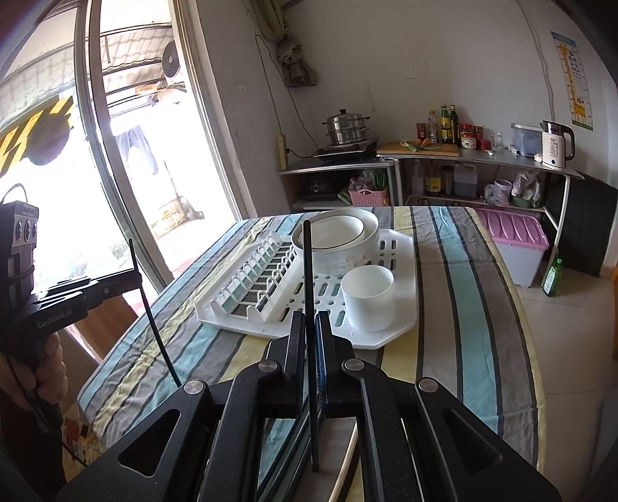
Find the depth of pixel (130, 236).
Options: 87.8 cm | 56.1 cm | 214.4 cm | 137.2 cm
87.8 cm
Find the depth of pixel (371, 284).
Options: 55.5 cm | 30.6 cm
30.6 cm
Find the depth of pixel (262, 118).
Options: 79.7 cm | 125.4 cm | 197.5 cm
125.4 cm
Find the depth of pixel (418, 116).
Options: 77.3 cm | 120.6 cm
120.6 cm
Find the depth of pixel (472, 348).
Options: 23.0 cm | 11.7 cm | 6.0 cm | 3.1 cm
23.0 cm
Find the depth of pixel (467, 141).
Options: 102.9 cm | 173.4 cm
102.9 cm
So how far away from us is pixel (495, 178) in this picture?
Options: 169.2 cm | 113.1 cm
113.1 cm
